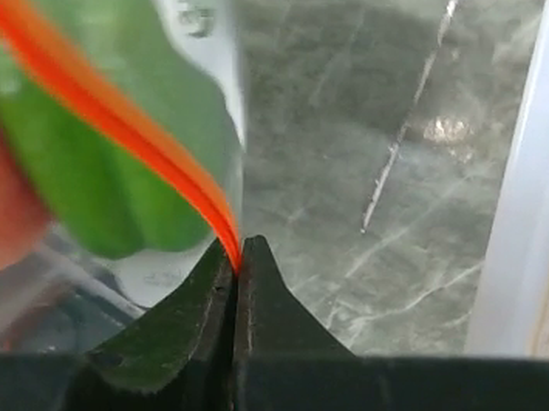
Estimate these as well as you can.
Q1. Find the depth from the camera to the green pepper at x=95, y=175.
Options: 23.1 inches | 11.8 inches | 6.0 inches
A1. 6.0 inches

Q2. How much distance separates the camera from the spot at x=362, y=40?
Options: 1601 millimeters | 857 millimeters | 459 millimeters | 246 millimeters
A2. 246 millimeters

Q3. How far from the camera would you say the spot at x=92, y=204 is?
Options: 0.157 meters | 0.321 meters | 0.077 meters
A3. 0.157 meters

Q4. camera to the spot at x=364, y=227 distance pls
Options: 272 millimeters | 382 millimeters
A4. 272 millimeters

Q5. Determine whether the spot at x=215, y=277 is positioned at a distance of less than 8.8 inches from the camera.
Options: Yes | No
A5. Yes

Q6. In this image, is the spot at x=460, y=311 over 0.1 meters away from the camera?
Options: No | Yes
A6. Yes

